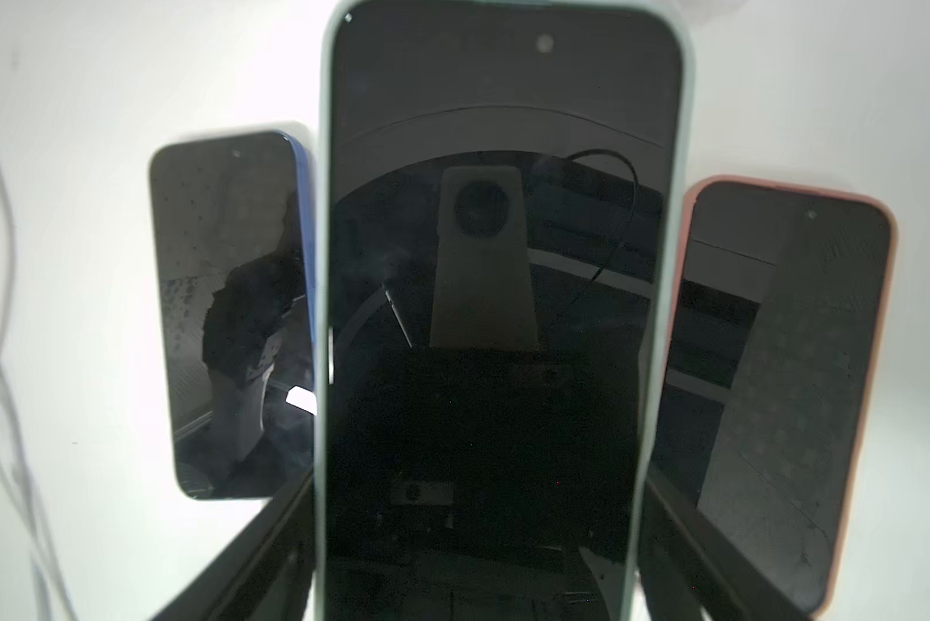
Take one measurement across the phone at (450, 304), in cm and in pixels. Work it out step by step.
Actual size ≈ 7.1 cm
Opposite edges: (324, 299), (666, 315)
Size in pixels = √((666 - 324)² + (315 - 299)²) = 342 px
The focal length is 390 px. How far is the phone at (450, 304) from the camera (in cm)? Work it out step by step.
Depth = focal length · actual size / size in pixels = 390 · 7.1 / 342 = 8.1 cm
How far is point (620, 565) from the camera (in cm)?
8.6
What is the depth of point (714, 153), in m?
0.163
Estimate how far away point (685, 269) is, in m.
0.154
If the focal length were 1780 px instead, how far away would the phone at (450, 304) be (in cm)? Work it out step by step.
Depth = focal length · actual size / size in pixels = 1780 · 7.1 / 342 = 37.0 cm
